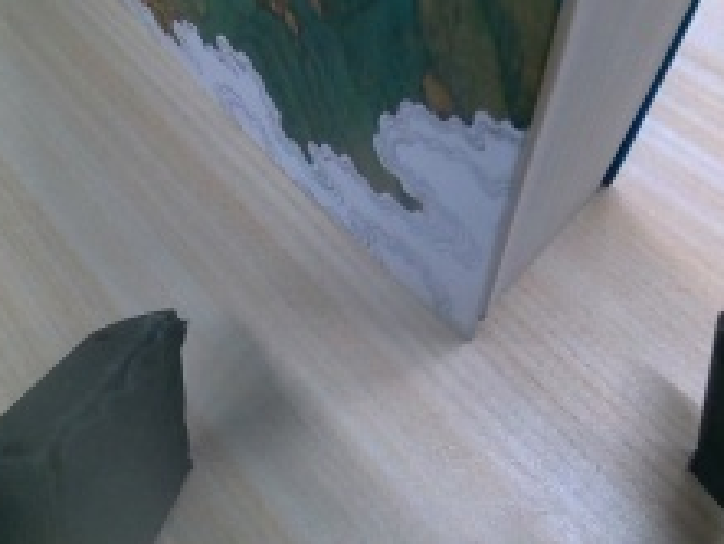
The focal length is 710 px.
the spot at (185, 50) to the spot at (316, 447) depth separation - 1.5 inches
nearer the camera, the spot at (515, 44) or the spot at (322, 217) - The spot at (515, 44)
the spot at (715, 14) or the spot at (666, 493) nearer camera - The spot at (666, 493)
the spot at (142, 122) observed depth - 5.6 inches
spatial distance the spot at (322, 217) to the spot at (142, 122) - 1.7 inches
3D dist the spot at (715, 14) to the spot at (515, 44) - 4.4 inches
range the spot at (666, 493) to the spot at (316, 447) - 2.0 inches
